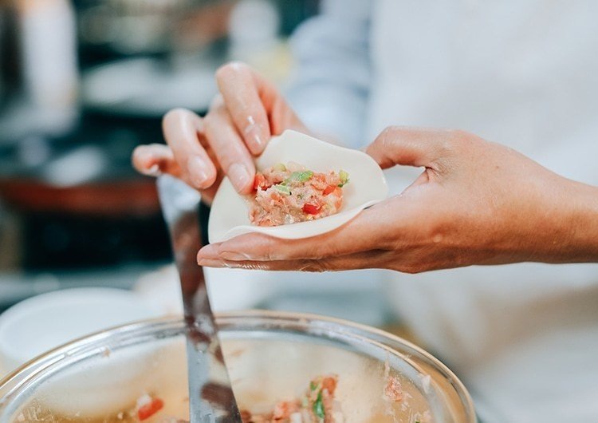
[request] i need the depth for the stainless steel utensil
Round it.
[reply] 0.52 m.
